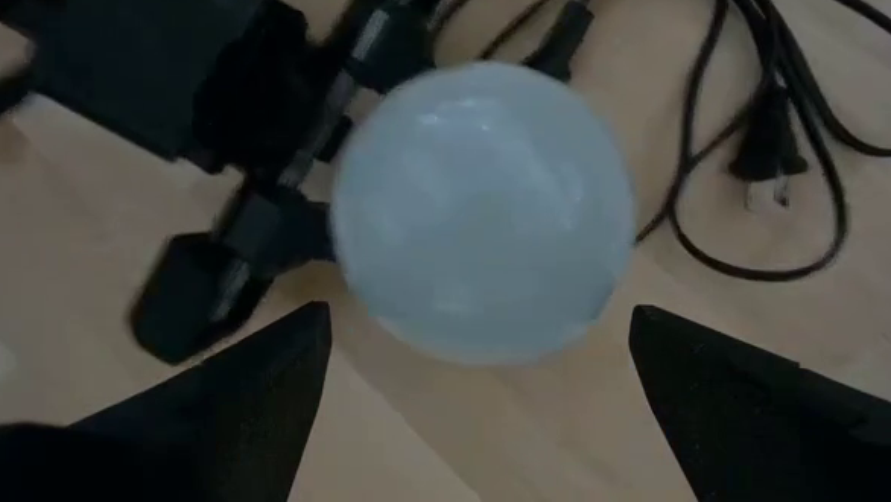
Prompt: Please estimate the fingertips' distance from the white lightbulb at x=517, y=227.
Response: 0.026 metres.

